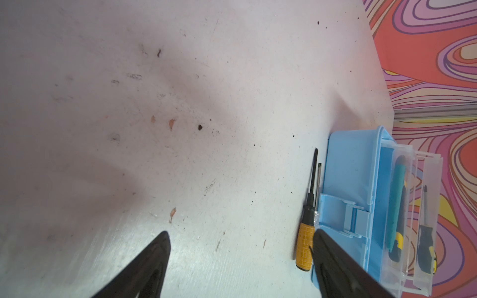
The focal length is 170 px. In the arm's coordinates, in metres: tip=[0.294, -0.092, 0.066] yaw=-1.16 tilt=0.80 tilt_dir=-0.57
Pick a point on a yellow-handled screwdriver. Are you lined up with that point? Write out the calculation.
Yellow-handled screwdriver: at (306, 242)
Going straight down, the gripper lands at: (193, 209)
Gap right in the image ≈ 0.156 m
Gap up in the image ≈ -0.081 m
Image right, in the arm's axes = (cos(yaw), sin(yaw)) = (cos(-1.16), sin(-1.16)) = (0.399, -0.917)
Image up, in the arm's axes = (-sin(yaw), cos(yaw)) = (0.917, 0.399)
Move = gap right * image right + gap up * image up = 0.156 * (0.399, -0.917) + (-0.081) * (0.917, 0.399) = (-0.012, -0.175) m
Target = tip + move = (0.294, -0.092) + (-0.012, -0.175) = (0.282, -0.267) m
Length of the move = sqrt((-0.012)^2 + (-0.175)^2) = 0.175 m
Lined up (within 0.02 m)? 0.175 >= 0.02, so no
